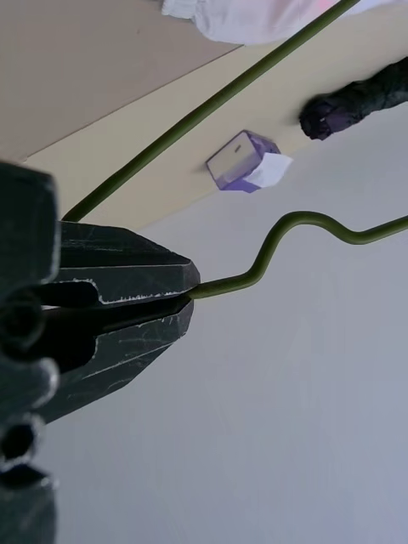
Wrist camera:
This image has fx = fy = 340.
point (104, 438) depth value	685 mm
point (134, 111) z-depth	374 mm
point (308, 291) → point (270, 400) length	228 mm
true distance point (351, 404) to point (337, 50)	595 mm
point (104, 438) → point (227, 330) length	334 mm
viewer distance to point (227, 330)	689 mm
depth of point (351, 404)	646 mm
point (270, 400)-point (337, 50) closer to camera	Point (337, 50)
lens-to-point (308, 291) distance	682 mm
